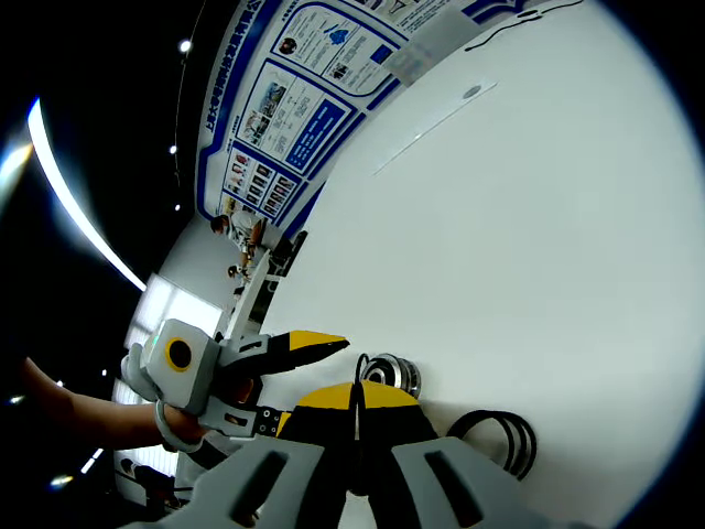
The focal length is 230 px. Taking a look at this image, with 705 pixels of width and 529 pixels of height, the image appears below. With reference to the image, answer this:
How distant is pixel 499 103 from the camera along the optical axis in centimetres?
18.7

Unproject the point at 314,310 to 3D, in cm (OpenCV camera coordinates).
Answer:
(-6.3, 5.7, 34.2)

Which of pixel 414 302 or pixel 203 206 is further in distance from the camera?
pixel 203 206

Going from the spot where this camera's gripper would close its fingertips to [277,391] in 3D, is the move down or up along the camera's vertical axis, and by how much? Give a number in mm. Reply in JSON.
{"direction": "down", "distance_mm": 125}

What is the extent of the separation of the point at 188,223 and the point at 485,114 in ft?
16.307

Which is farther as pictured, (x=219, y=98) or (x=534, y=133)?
(x=219, y=98)

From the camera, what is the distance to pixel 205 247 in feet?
12.316

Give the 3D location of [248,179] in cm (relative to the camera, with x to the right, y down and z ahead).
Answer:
(-149.9, -128.7, 279.8)

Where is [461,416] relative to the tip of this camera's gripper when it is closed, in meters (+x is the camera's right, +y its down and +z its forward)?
(0.052, 0.015, -0.027)

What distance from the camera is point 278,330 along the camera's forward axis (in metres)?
0.468

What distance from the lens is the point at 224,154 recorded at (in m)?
2.455

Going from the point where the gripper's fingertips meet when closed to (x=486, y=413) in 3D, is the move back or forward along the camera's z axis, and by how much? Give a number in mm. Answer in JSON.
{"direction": "back", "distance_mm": 41}

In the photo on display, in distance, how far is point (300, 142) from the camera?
2.205 m

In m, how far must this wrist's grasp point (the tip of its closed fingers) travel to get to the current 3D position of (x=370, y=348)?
0.068

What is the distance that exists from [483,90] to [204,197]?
433.3 centimetres

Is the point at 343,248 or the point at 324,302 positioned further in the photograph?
the point at 343,248

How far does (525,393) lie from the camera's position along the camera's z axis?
0.251 ft

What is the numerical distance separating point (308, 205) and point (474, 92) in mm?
3001

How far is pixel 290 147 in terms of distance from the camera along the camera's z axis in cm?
227.3

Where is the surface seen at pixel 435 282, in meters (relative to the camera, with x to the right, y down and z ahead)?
(0.059, 0.008, 0.168)

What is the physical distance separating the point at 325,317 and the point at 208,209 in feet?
14.575

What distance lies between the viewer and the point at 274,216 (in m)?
3.423

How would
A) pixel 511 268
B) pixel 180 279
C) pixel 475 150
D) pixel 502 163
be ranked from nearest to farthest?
pixel 511 268 → pixel 502 163 → pixel 475 150 → pixel 180 279

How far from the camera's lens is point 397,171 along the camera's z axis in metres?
0.342

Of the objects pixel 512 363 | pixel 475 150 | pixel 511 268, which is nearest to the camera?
pixel 512 363

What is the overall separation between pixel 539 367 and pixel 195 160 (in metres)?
3.923

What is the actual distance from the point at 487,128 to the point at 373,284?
218 mm
